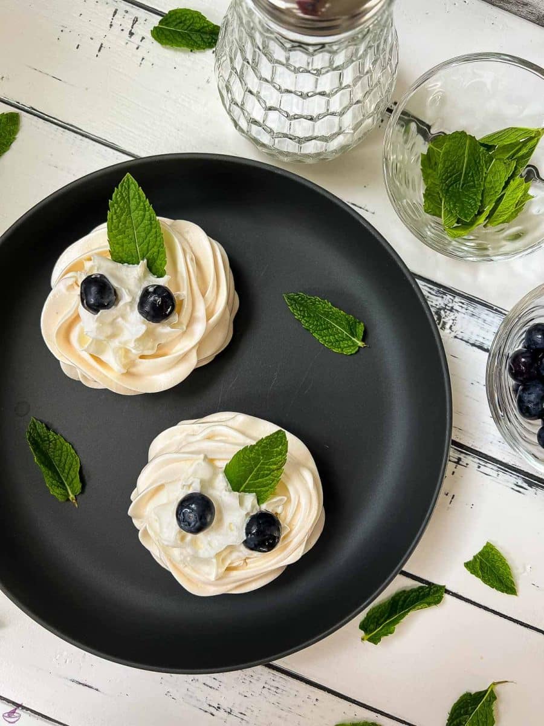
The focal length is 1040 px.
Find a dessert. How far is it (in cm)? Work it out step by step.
Pixel: (139, 305)
Opposite edges: (46, 342), (231, 273)
Span in pixels = sqrt((231 - 46)^2 + (342 - 273)^2) = 197 px
True span: about 8.3 cm
Depth = focal length * true span / span in pixels = 1040 * 8.3 / 197 = 43.8 cm
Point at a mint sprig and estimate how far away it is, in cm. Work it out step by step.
Pixel: (135, 228)
Opposite edges: (121, 180), (156, 276)
Span in pixels = sqrt((156 - 121)^2 + (276 - 180)^2) = 102 px
True span: about 4.2 cm
Depth = focal length * true span / span in pixels = 1040 * 4.2 / 102 = 42.8 cm
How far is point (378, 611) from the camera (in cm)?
46.9
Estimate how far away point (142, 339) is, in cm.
42.9
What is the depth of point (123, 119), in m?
0.472
